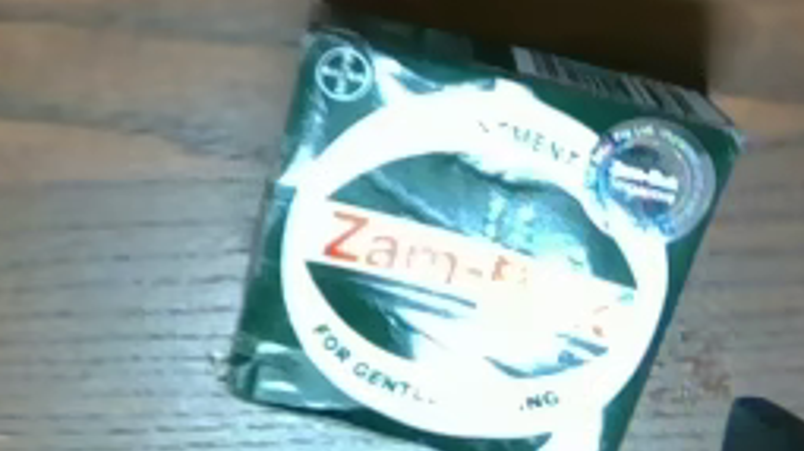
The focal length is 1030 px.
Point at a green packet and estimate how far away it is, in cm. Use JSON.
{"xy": [493, 193], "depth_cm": 14.5}
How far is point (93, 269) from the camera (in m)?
0.189
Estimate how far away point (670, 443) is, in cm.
17.9
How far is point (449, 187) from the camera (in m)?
0.145
